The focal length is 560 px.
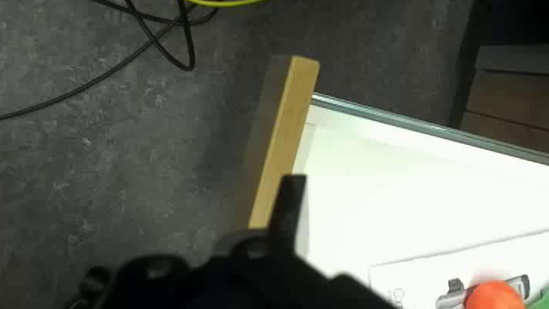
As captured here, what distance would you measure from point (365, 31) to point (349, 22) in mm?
39

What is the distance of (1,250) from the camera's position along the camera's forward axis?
120.7cm

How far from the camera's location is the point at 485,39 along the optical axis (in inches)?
41.49

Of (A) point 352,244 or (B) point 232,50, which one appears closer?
(A) point 352,244

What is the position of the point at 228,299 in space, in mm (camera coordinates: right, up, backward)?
(-9, -29, -116)

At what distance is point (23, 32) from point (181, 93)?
309mm

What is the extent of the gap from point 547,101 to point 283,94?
624mm

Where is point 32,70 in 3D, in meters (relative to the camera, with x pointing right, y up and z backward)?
(-0.461, 0.165, -1.146)

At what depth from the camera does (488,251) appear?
50.3 cm

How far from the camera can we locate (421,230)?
1.625ft

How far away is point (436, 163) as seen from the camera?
483 millimetres

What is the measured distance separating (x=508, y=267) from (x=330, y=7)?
30.47 inches

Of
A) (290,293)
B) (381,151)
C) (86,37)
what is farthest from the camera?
(86,37)

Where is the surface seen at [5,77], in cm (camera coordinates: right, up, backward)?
(-50.9, 14.9, -114.7)

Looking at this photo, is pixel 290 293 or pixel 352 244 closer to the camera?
pixel 290 293

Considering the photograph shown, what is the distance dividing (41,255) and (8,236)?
0.07 m

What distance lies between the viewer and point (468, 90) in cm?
121.3

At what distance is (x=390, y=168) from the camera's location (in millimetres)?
480

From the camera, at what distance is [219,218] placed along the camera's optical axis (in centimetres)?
123.0

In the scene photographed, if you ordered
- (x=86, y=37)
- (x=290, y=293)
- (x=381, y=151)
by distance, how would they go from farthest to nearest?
(x=86, y=37)
(x=381, y=151)
(x=290, y=293)

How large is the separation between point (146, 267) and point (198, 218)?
1.13 m

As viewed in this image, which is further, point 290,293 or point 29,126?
point 29,126

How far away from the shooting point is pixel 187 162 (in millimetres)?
1199
